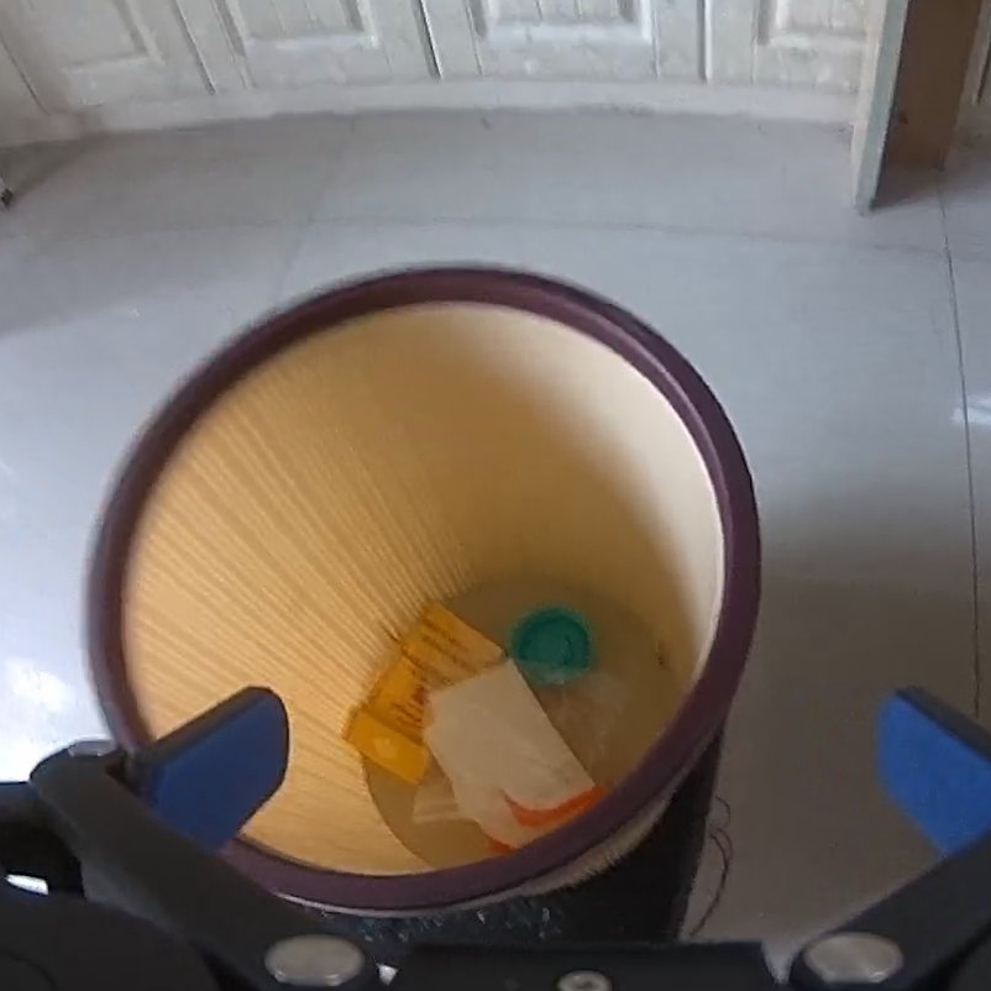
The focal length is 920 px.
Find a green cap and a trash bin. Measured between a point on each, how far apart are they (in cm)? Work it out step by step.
Green cap: at (555, 640), depth ≈ 54.2 cm
Trash bin: at (424, 577), depth ≈ 53.9 cm
Offset in the image plane ≈ 8.6 cm
Depth offset = 54.2 − 53.9 = 0.3 cm
Total distance = √(offset in the image plane² + depth offset²) = √(8.6² + 0.3²) = 8.6 cm
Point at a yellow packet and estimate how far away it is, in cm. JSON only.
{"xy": [424, 674], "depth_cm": 51.8}
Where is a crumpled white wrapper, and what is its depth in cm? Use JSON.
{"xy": [504, 754], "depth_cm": 48.1}
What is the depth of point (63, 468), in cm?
95.9
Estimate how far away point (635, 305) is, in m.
0.988
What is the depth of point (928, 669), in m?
0.765
